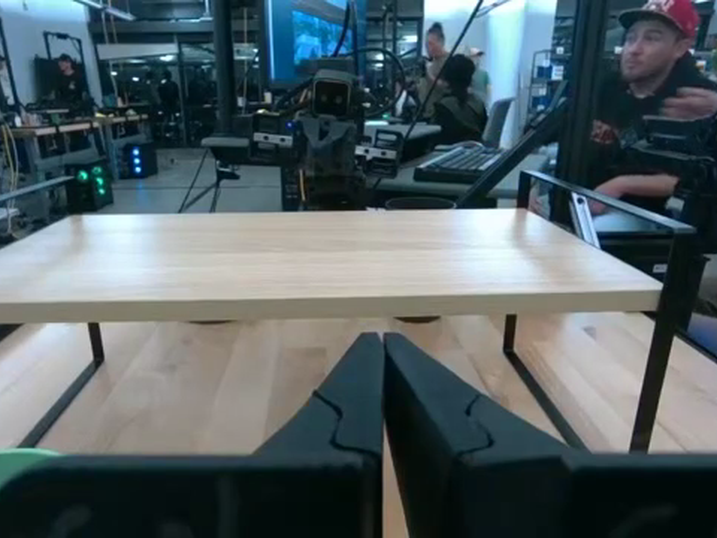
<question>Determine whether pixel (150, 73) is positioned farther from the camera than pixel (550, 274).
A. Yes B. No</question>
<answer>A. Yes</answer>
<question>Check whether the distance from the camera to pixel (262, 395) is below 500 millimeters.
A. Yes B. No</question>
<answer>A. Yes</answer>
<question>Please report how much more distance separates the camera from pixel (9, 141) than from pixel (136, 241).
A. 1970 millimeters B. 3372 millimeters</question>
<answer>B. 3372 millimeters</answer>
